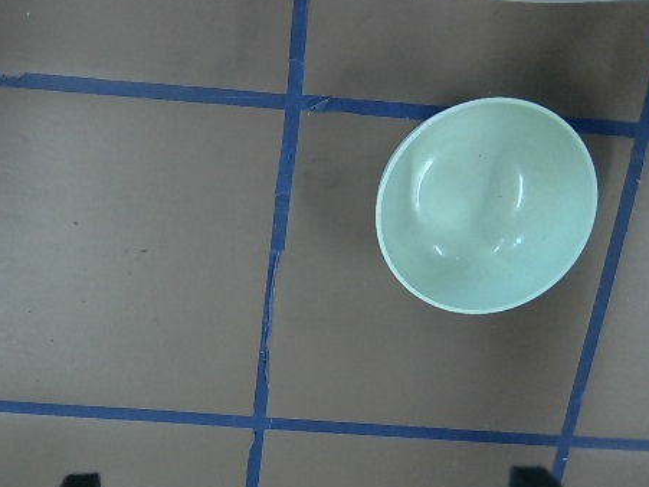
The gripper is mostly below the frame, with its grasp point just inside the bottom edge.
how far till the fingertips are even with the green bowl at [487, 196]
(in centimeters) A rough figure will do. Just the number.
30
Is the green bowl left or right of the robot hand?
right
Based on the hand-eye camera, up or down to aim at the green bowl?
up
